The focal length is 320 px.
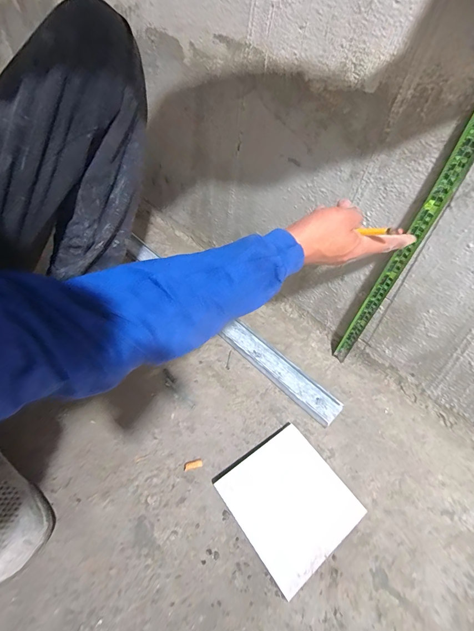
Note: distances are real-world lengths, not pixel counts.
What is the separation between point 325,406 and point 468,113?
0.428m

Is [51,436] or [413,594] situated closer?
[413,594]

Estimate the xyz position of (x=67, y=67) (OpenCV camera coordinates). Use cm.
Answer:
(-19.7, -28.8, 37.5)

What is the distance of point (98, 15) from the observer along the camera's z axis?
0.387m

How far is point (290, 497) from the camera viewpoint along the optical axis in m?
0.447

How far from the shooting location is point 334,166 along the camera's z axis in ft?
1.513

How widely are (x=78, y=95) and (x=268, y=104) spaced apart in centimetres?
26.5

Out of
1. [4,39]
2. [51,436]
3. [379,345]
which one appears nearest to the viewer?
[51,436]

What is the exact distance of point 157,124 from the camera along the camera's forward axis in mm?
691

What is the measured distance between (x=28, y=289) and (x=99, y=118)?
288mm

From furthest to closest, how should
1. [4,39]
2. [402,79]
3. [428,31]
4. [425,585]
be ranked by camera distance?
[4,39]
[425,585]
[402,79]
[428,31]

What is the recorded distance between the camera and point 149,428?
50.6cm

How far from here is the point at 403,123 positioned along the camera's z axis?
375mm

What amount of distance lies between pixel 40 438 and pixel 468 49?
690mm

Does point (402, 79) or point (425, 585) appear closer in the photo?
point (402, 79)

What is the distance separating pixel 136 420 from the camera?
0.514m

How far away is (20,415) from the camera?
48.3cm

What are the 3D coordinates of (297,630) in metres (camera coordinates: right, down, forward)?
(0.068, 0.357, 0.365)

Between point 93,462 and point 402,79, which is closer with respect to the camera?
point 402,79

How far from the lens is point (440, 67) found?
13.00 inches

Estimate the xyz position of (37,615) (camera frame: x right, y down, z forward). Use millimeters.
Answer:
(-223, 336, 361)

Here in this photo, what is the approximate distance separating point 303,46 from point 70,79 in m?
0.291

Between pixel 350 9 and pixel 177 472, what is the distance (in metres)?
0.617
